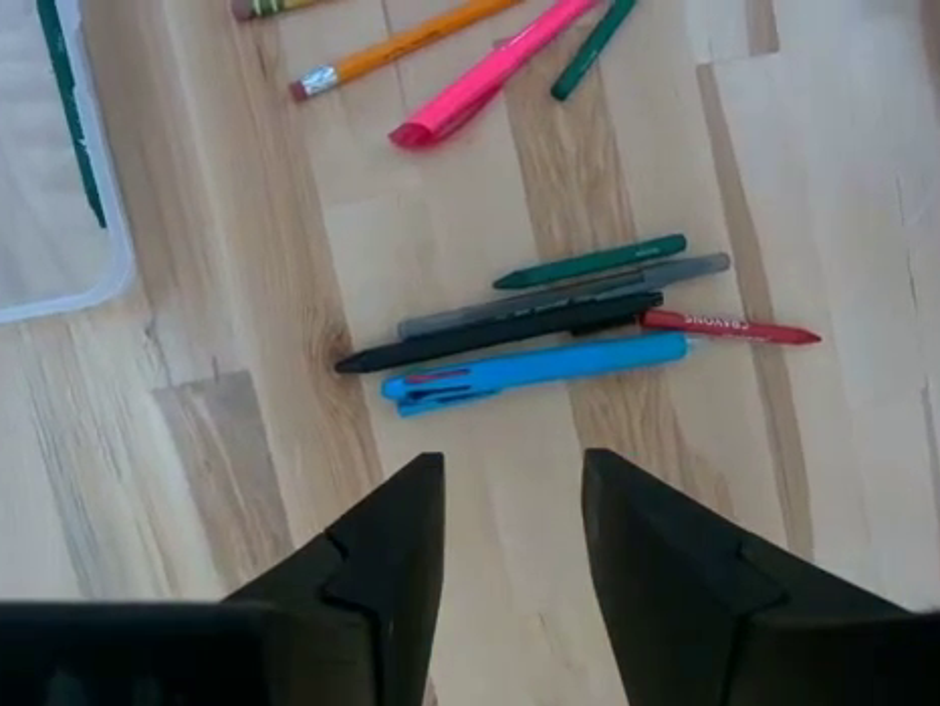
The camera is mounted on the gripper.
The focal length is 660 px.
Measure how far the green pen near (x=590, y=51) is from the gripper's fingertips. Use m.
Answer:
0.240 m
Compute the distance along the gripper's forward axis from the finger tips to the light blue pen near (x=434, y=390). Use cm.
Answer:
15.8 cm
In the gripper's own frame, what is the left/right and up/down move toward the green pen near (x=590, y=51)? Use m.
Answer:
0.046 m to the right, 0.089 m up
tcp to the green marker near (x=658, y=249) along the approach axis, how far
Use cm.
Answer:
19.6 cm
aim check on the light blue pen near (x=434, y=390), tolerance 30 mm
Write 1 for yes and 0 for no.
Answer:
0
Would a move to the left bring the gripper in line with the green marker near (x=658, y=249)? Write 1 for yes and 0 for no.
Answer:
0
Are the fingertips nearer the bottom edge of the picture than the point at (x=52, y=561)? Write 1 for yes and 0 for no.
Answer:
0
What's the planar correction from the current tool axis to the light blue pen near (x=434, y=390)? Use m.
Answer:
0.021 m to the left, 0.046 m down
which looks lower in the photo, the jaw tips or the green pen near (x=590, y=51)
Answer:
the jaw tips
